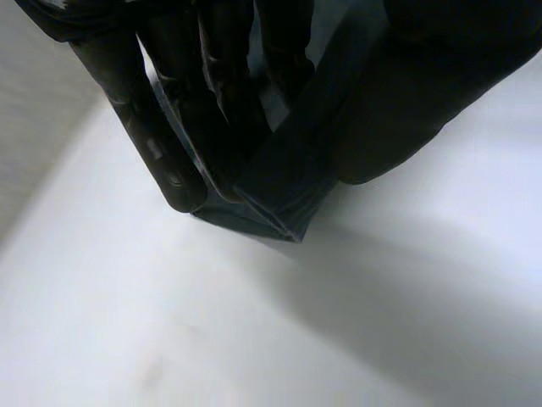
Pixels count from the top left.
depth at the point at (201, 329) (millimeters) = 262
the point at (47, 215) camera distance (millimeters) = 573
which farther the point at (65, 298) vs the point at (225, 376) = point at (65, 298)
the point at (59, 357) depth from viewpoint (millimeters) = 351
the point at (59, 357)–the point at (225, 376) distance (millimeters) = 228
